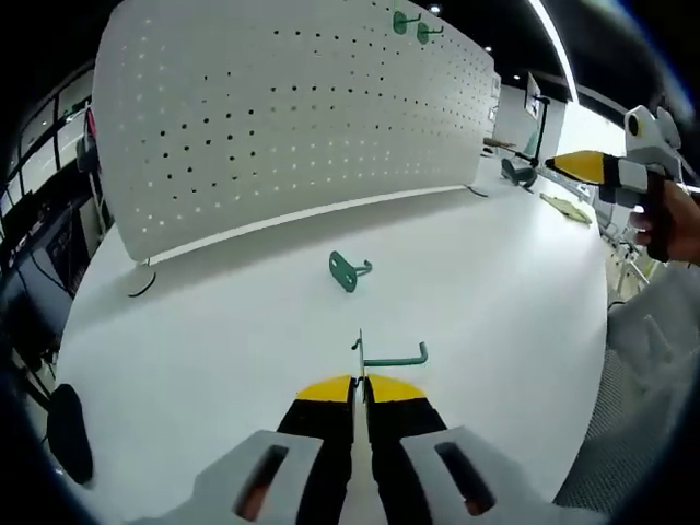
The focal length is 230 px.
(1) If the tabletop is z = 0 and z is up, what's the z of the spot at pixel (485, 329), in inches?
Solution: around 0.0 inches
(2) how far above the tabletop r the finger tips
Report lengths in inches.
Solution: around 1.3 inches
